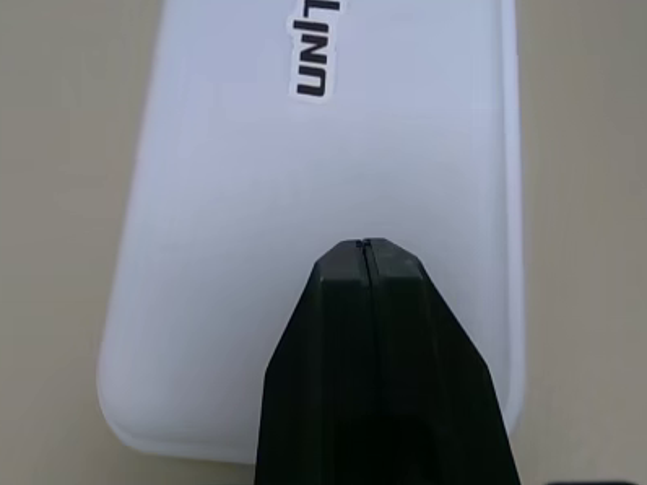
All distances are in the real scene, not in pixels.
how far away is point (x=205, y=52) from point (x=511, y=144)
roughly 8.2 cm
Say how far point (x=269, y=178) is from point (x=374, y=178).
roughly 2.5 cm
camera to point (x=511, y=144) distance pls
roughly 15.6 cm
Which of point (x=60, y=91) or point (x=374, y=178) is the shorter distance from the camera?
point (x=374, y=178)
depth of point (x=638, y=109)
roughly 15.4 cm
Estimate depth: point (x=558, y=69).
roughly 16.1 cm
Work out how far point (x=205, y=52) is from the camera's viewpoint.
roughly 16.8 cm
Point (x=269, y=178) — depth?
roughly 15.5 cm
